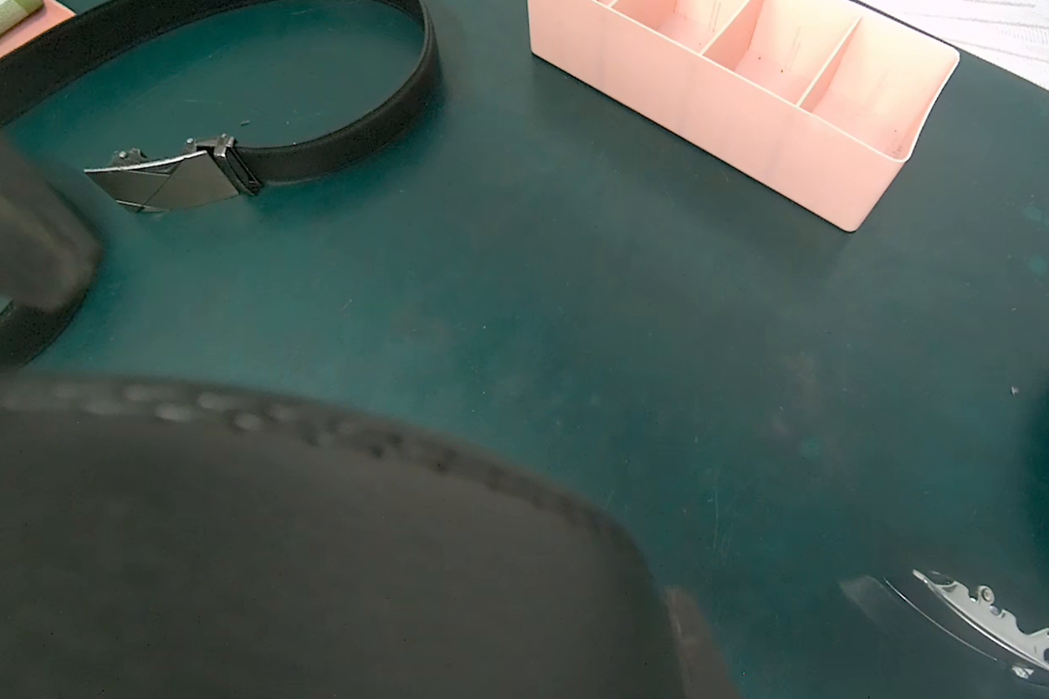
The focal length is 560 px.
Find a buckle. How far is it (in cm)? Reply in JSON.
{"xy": [207, 174], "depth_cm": 36.7}
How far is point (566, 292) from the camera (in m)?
0.373
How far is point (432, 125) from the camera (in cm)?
43.2
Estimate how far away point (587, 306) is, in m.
0.370
